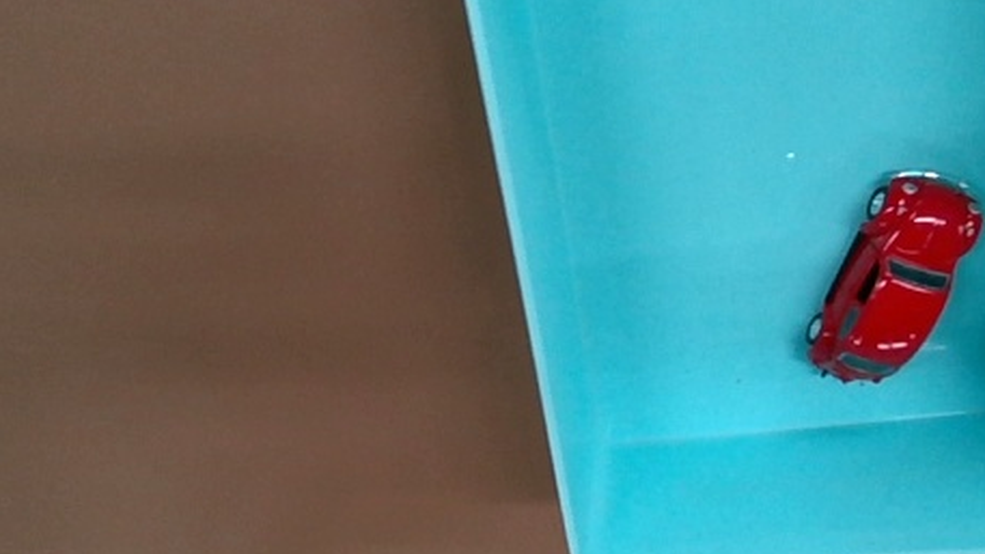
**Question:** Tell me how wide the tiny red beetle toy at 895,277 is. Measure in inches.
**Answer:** Around 2.0 inches across.

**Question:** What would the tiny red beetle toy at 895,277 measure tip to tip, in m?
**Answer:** 0.104 meters.

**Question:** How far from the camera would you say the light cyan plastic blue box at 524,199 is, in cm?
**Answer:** I'd say 33.6 centimeters.

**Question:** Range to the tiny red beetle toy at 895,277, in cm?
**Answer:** The depth is 37.9 centimeters.

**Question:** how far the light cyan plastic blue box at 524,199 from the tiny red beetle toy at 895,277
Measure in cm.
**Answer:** Close to 17.9 centimeters.

